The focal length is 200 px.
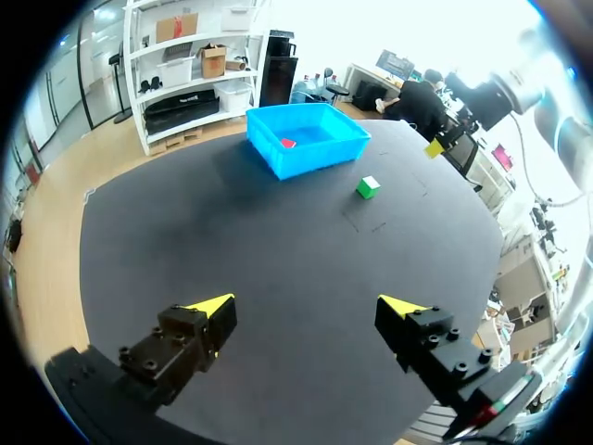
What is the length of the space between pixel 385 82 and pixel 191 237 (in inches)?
102.73

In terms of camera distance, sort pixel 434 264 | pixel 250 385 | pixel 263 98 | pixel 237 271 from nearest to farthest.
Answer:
1. pixel 250 385
2. pixel 237 271
3. pixel 434 264
4. pixel 263 98

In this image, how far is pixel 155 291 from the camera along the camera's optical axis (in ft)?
0.637

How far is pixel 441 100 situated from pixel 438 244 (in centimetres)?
173.4

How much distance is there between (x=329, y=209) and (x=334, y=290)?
0.140 m

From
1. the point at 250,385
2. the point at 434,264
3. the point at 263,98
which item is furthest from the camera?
the point at 263,98

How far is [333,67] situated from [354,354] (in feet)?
8.964

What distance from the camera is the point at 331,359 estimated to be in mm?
203

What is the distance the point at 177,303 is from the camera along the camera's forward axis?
0.197m

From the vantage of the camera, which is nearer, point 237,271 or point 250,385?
point 250,385

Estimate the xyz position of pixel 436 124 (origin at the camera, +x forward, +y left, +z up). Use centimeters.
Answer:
(130.4, -120.2, 93.6)

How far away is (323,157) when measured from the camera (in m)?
0.356

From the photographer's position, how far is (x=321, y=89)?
1910 mm

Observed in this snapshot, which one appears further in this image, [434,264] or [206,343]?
[434,264]

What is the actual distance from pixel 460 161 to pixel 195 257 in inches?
88.86

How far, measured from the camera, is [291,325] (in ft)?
0.719

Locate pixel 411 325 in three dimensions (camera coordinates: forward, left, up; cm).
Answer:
(6.7, -4.6, -4.3)

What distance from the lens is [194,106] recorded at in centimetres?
124.4

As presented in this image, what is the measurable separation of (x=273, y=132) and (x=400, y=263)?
0.386 m

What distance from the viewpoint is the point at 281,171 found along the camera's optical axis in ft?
1.058

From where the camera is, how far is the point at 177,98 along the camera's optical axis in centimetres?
119.4

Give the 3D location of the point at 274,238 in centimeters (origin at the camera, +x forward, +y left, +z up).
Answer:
(27.9, 4.4, -1.7)
